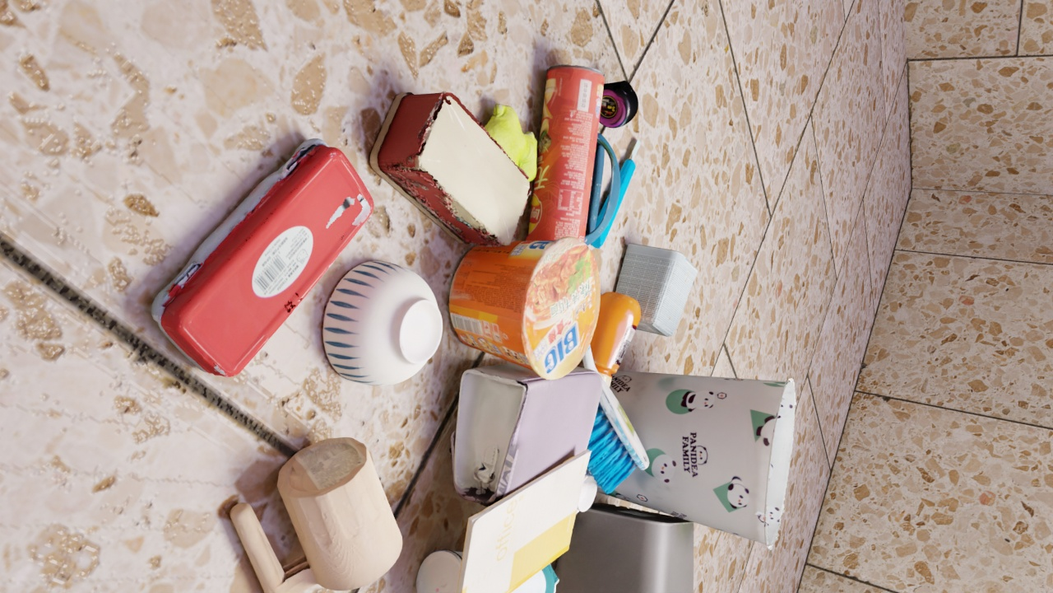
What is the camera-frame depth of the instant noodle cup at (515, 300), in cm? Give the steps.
Opposite edges: (448, 305), (600, 305)
Physical size across the view ≈ 16.4 cm
Apparent size = 600 - 448 = 152 px
Focal length ≈ 750 px
Distance = focal length * physical size / apparent size = 750 * 16.4 / 152 = 80.9 cm
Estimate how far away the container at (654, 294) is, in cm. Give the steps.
Opposite edges: (665, 248), (642, 330)
Physical size across the view ≈ 12.6 cm
Apparent size = sqrt((665 - 642)^2 + (330 - 248)^2) = 85 px
Distance = focal length * physical size / apparent size = 750 * 12.6 / 85 = 111.2 cm
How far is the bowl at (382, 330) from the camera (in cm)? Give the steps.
Opposite edges: (380, 260), (380, 385)
Physical size across the view ≈ 11.4 cm
Apparent size = 385 - 260 = 125 px
Distance = focal length * physical size / apparent size = 750 * 11.4 / 125 = 68.4 cm
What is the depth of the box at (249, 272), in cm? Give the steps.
Opposite edges: (348, 159), (181, 352)
Physical size across the view ≈ 19.9 cm
Apparent size = sqrt((348 - 181)^2 + (352 - 159)^2) = 255 px
Distance = focal length * physical size / apparent size = 750 * 19.9 / 255 = 58.5 cm
